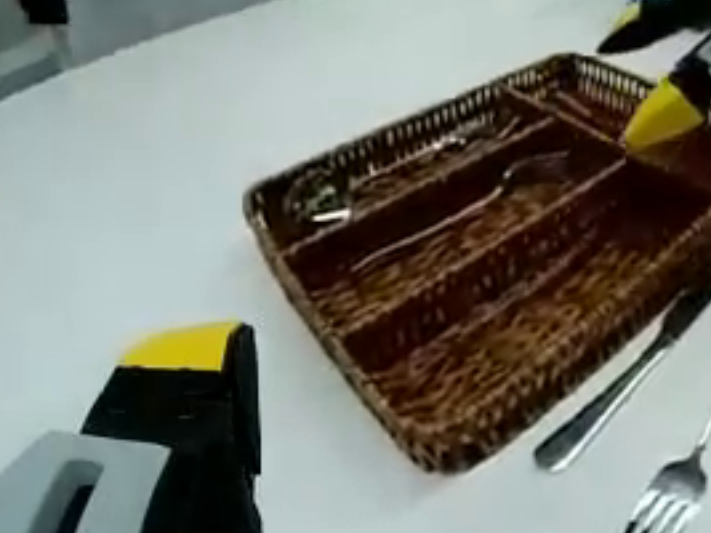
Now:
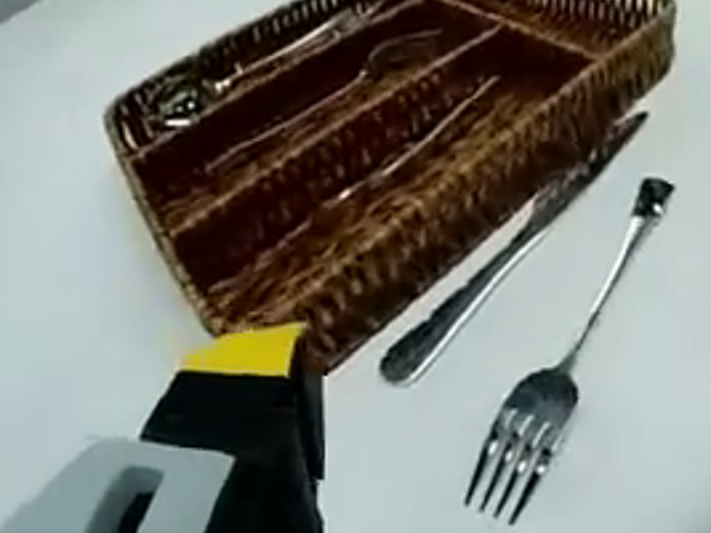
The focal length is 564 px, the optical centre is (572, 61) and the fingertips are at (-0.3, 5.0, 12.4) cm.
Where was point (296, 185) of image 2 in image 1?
[452, 294]
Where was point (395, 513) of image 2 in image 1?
out of view
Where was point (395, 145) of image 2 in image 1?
[536, 261]
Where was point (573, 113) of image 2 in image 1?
[700, 244]
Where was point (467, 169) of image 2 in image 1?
[622, 295]
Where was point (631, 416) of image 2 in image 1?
out of view
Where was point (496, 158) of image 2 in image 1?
[642, 286]
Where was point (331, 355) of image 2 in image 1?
[490, 444]
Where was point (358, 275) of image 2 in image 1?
[529, 383]
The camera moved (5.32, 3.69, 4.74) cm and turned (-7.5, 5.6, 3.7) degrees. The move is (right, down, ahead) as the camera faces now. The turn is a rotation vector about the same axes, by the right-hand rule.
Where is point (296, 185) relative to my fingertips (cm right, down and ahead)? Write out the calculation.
In image 1: (452, 294)
Lens distortion: too large to triangulate
Depth ≈ 27.0 cm
Right of the camera ≈ -14.7 cm
Down from the camera ≈ 6.6 cm
From the fingertips = (right, down, depth) − fingertips = (-14.7, 6.6, 27.0) − (-0.3, 5.0, 12.4) = (-14.4, 1.6, 14.6) cm
Between the fingers? no
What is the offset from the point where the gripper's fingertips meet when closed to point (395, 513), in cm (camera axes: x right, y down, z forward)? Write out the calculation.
In image 1: out of view, so can't triangulate
Depth ≈ 15.6 cm
Right of the camera ≈ -6.7 cm
Down from the camera ≈ 17.2 cm
From the fingertips = (right, down, depth) − fingertips = (-6.7, 17.2, 15.6) − (-0.3, 5.0, 12.4) = (-6.4, 12.2, 3.2) cm
Between the fingers? no
